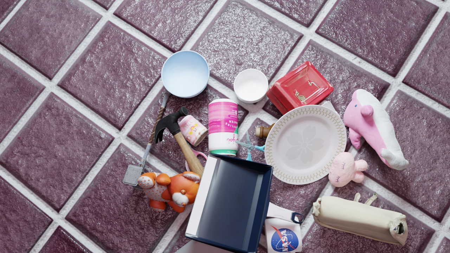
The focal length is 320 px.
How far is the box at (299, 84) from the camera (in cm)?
94.6
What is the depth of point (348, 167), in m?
0.891
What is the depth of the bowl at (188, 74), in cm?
100.9
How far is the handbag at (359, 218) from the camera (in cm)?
84.6
